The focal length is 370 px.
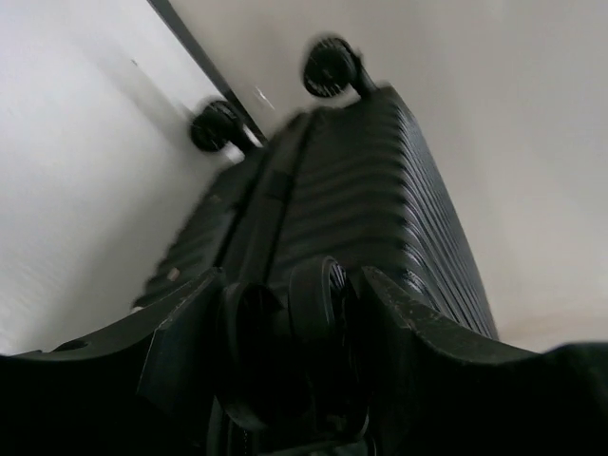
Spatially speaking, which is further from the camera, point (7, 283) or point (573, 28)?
point (573, 28)

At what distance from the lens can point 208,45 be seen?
494mm

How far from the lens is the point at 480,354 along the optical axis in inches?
2.46

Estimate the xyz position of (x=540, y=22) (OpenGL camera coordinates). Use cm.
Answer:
(28.8, 26.0, -45.4)

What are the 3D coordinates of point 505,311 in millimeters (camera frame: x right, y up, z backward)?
(458, -179, -848)

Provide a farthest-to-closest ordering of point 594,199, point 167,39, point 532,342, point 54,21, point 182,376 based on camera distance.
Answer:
point 532,342 → point 594,199 → point 167,39 → point 54,21 → point 182,376

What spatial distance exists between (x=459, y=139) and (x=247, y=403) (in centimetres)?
56.3

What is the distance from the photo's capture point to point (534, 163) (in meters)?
0.587

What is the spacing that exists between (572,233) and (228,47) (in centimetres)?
67.0

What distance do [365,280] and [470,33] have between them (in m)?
0.472

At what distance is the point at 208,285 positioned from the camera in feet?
0.395

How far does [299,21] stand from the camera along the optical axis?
471mm

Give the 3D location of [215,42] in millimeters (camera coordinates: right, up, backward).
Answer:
(-122, 255, -492)

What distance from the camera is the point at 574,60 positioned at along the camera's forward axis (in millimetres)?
479

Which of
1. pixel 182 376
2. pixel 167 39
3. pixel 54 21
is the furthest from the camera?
pixel 167 39

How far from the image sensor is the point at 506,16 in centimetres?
45.2

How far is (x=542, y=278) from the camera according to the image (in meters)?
0.768

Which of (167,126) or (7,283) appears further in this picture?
(167,126)

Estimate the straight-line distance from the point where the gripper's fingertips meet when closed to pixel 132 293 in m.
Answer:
0.190

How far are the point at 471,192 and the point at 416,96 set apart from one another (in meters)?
0.206

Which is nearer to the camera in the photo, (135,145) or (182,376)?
(182,376)

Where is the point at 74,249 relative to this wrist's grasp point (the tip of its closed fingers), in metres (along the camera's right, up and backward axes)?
(-0.157, 0.005, -0.108)

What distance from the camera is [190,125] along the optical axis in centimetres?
42.4

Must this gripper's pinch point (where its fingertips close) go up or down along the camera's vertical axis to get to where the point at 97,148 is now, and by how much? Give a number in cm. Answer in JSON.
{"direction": "up", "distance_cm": 8.6}

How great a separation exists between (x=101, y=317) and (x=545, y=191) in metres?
0.668

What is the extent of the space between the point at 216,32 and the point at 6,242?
38.1 cm

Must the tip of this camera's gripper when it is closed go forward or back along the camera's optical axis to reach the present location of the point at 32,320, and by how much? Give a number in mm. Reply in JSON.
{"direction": "forward", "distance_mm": 71}
